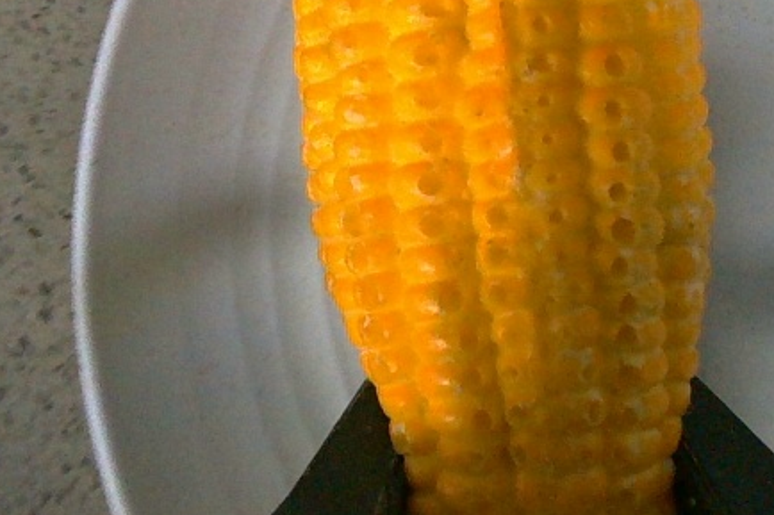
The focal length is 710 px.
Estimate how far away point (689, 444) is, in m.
0.072
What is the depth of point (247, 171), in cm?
11.5
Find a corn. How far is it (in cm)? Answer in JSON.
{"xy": [502, 75], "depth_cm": 6.7}
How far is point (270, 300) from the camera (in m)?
0.117
